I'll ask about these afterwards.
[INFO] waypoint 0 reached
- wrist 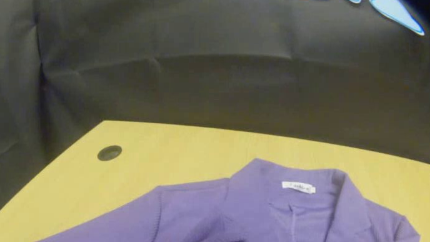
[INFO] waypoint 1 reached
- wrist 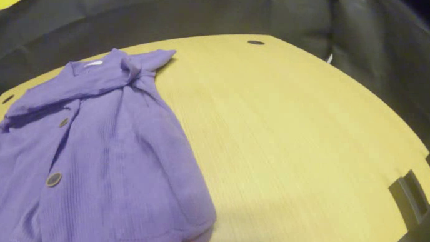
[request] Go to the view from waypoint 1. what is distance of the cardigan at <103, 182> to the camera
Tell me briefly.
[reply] Approximately 17 centimetres.
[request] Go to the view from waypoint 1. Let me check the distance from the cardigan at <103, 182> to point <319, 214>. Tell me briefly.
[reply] My estimate is 21 centimetres.
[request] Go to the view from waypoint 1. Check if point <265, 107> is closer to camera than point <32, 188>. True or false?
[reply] false
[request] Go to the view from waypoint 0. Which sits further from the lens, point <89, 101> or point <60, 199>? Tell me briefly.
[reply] Point <89, 101>, I'd say.
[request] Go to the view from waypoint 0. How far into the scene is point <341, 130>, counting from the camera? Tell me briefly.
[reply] Roughly 36 centimetres.
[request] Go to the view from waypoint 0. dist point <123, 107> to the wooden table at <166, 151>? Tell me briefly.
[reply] About 24 centimetres apart.
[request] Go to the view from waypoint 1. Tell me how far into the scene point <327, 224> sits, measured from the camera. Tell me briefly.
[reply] It's roughly 14 centimetres from the lens.
